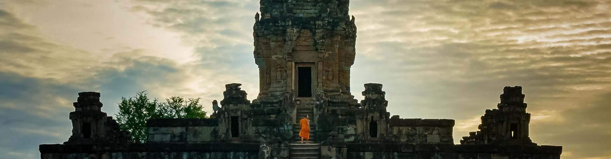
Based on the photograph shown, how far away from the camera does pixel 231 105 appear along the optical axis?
4612 cm

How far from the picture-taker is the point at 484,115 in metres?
47.6

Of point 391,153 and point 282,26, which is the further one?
point 282,26

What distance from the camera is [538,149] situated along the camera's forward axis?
43781mm

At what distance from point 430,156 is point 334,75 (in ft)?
33.5

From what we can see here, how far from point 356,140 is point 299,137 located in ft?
8.25

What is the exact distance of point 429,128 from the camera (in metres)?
48.7

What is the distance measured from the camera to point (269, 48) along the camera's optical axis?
172 ft

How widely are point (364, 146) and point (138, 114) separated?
25.0 m

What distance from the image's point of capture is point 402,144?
42562mm

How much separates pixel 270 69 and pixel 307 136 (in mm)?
9287

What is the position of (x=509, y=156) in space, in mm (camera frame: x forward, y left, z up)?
(43531, -7713, -2937)

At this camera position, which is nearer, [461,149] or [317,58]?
[461,149]

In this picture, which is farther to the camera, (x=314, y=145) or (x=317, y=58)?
(x=317, y=58)

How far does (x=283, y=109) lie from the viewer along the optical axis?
4809cm

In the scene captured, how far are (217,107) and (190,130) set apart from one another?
5.07 ft

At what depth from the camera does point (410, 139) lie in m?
48.3

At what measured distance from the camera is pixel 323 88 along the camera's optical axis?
5116cm

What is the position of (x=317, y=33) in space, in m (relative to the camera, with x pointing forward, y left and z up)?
(51.06, -0.52, 2.04)

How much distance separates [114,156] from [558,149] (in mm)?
17031

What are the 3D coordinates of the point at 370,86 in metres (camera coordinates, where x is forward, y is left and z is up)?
(46.22, -2.63, -0.30)
